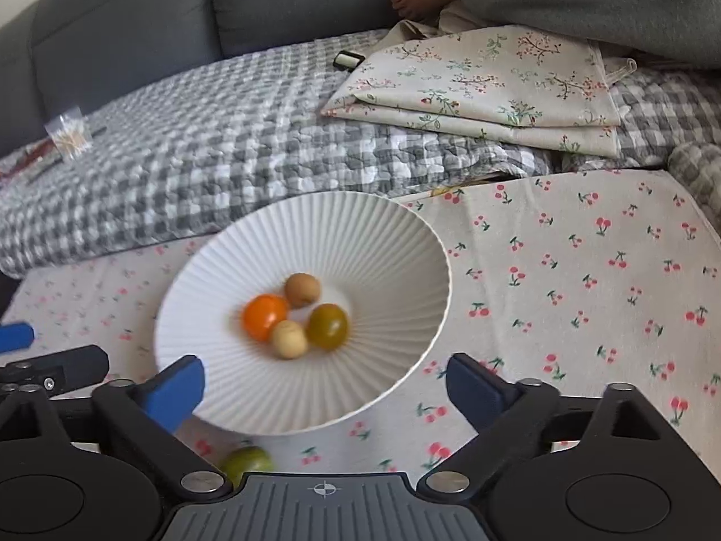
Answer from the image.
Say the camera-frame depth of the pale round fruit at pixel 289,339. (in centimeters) It's roughly 27.9 cm from the lens.
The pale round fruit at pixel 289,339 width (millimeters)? The pale round fruit at pixel 289,339: about 26 mm.
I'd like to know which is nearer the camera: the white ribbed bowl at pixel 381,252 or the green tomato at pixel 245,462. The green tomato is the nearer one.
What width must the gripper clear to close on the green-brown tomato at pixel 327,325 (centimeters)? My estimate is 3.0 cm.
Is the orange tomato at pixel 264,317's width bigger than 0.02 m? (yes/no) yes
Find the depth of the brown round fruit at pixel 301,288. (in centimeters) About 30.9 cm.
